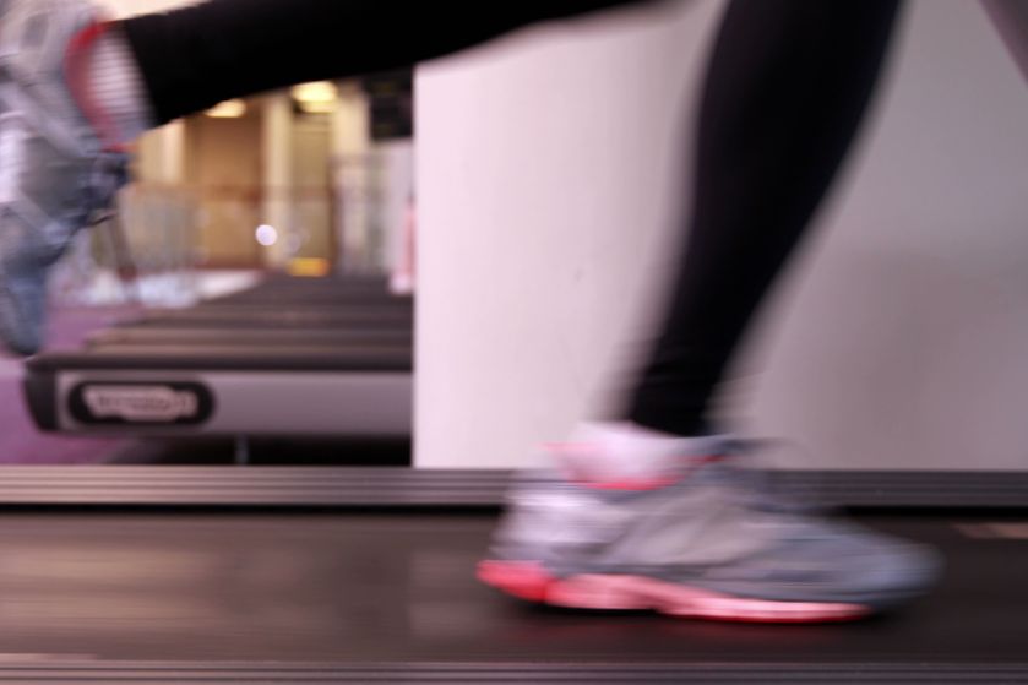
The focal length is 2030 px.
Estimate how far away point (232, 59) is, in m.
1.19
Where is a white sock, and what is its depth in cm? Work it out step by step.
Pixel: (627, 452)
Edge pixels: (548, 454), (711, 452)
Size in the image = √((711 − 548)² + (454 − 452)²) = 163 px
Physical size ≈ 9.9 cm
Depth = focal length × physical size ÷ size in the image = 2030 × 9.9 ÷ 163 = 123.3 cm
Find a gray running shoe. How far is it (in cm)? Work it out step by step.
Pixel: (696, 548)
Edge pixels: (498, 532), (934, 571)
Size in the image = √((934 − 498)² + (571 − 532)²) = 438 px
Physical size ≈ 26.7 cm
Depth = focal length × physical size ÷ size in the image = 2030 × 26.7 ÷ 438 = 123.7 cm
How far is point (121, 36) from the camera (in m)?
1.22
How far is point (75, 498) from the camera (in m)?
1.63
